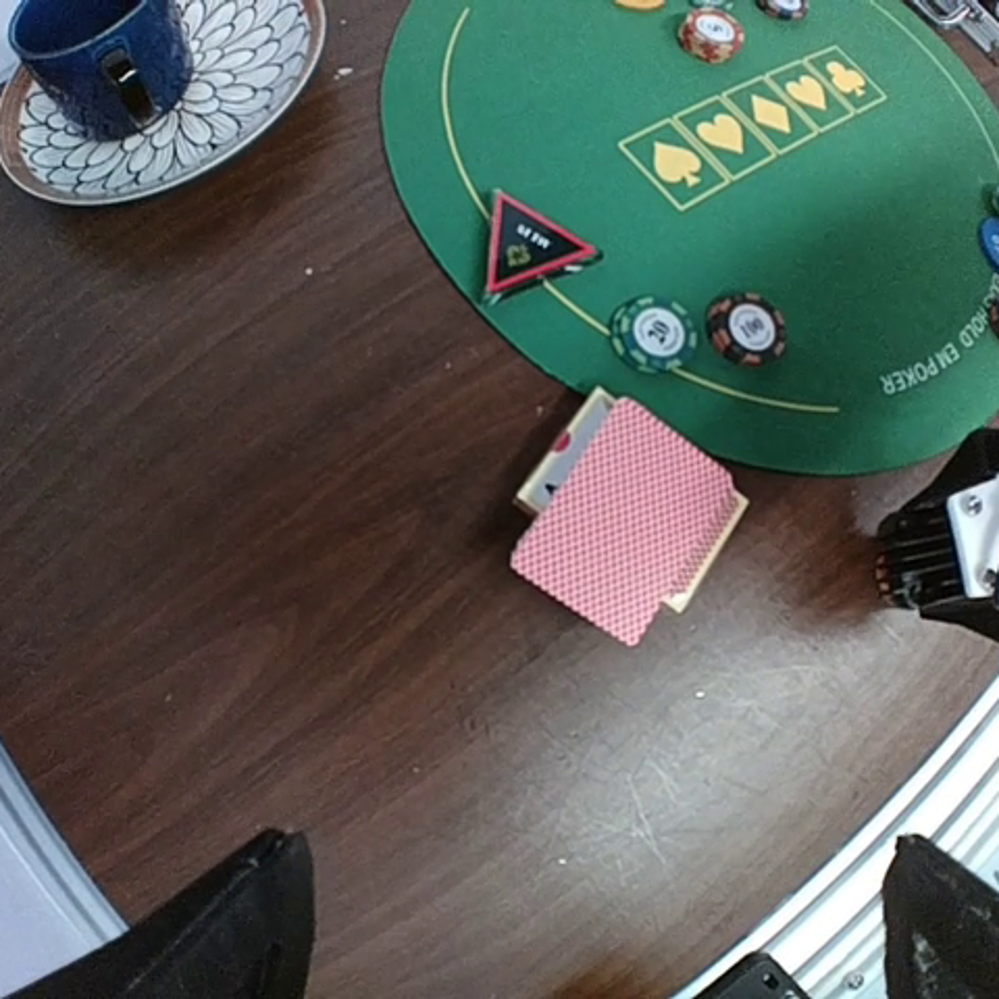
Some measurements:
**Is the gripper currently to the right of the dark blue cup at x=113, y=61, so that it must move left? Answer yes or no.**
yes

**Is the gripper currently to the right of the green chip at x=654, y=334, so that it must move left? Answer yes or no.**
no

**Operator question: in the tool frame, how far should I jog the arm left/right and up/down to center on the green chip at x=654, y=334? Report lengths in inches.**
right by 1.2 inches, up by 1.2 inches

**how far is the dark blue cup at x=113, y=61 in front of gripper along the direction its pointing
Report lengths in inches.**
9.2 inches

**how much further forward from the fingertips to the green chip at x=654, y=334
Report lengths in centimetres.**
29.0 centimetres

